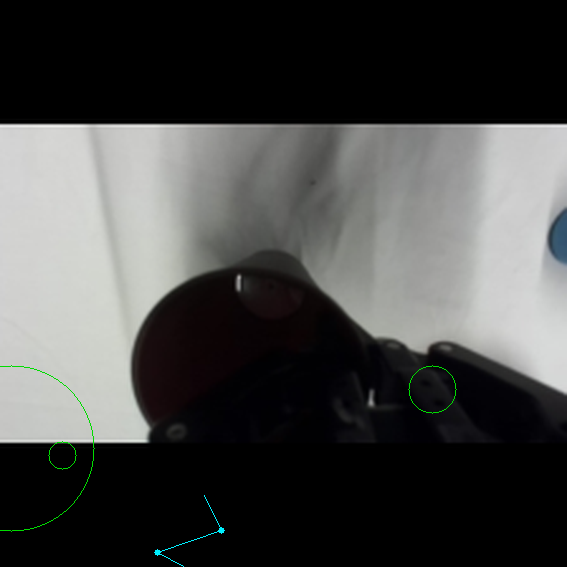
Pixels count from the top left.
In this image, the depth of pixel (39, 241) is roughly 24.7 cm.
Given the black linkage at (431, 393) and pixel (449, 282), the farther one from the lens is pixel (449, 282).
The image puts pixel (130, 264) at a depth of 25.5 cm.
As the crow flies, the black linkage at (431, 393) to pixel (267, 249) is 19.1 cm.
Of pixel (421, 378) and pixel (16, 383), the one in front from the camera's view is pixel (421, 378).
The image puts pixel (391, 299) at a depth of 27.6 cm.
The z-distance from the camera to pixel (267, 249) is 25.9 cm.
